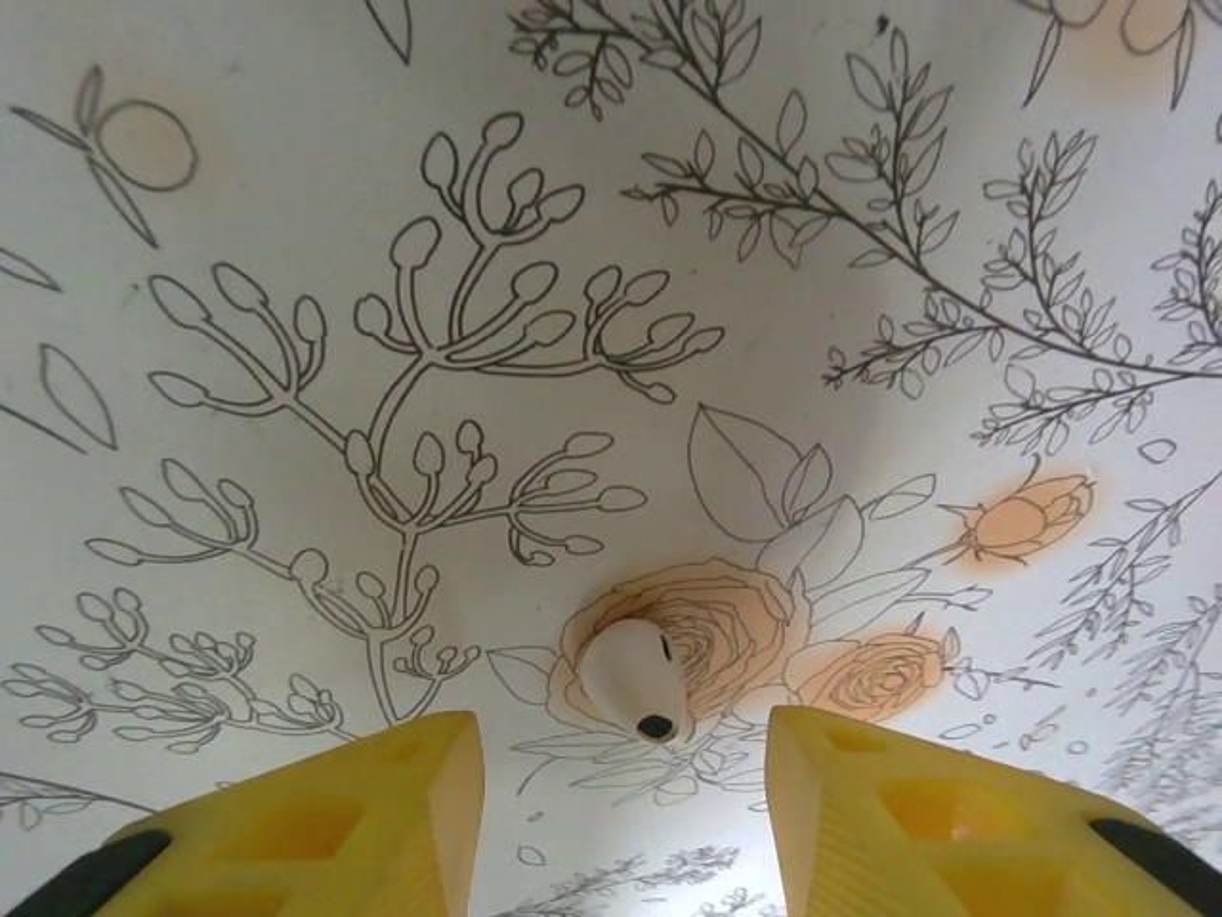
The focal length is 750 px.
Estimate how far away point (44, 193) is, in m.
0.059
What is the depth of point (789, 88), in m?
0.066
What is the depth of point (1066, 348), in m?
0.092
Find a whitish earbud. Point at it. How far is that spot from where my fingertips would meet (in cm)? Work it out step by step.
Where the fingertips would meet: at (626, 742), depth ≈ 9.3 cm
Whitish earbud: at (631, 669), depth ≈ 10.4 cm
Ahead = object depth - fingertip depth = 10.4 - 9.3 = 1.1 cm
Right of the fingertips ≈ 0.1 cm
Down from the fingertips ≈ -0.6 cm
Distance = √(ahead² + right² + down²) = √(1.1² + 0.1² + (-0.6)²) = 1.3 cm
